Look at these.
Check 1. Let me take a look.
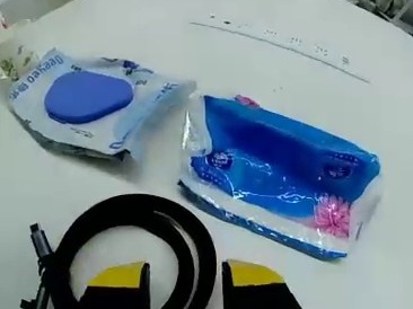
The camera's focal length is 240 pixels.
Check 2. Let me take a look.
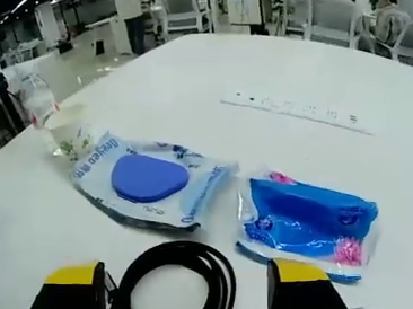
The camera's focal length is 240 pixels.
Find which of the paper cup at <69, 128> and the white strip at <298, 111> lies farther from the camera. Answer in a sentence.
Looking at the paper cup at <69, 128> and the white strip at <298, 111>, the one further back is the white strip.
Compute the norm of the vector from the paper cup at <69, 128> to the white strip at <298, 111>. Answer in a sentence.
A string stretched from the paper cup at <69, 128> to the white strip at <298, 111> would measure 0.379 meters.
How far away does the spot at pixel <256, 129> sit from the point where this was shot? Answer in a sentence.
From the viewpoint of this photo, the spot at pixel <256, 129> is 0.375 meters away.
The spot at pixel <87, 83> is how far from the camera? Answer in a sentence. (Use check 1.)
The estimated depth of the spot at pixel <87, 83> from the camera is 0.228 meters.
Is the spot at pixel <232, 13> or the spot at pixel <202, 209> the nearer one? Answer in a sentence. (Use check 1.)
Comparing how far the spot at pixel <232, 13> and the spot at pixel <202, 209> are from the camera, the nearer is the spot at pixel <202, 209>.
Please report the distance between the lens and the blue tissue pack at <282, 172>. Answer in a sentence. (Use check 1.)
The estimated depth of the blue tissue pack at <282, 172> from the camera is 0.167 meters.
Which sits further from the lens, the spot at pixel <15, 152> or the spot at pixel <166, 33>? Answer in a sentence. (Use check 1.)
Of the spot at pixel <166, 33> and the spot at pixel <15, 152>, the more remote from the camera is the spot at pixel <166, 33>.
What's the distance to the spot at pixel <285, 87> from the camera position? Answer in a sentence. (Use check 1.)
The distance between the lens and the spot at pixel <285, 87> is 0.249 meters.
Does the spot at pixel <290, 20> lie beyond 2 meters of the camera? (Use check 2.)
Yes
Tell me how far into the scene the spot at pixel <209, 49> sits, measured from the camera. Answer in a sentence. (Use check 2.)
Measured from the camera, the spot at pixel <209, 49> is 0.772 meters away.
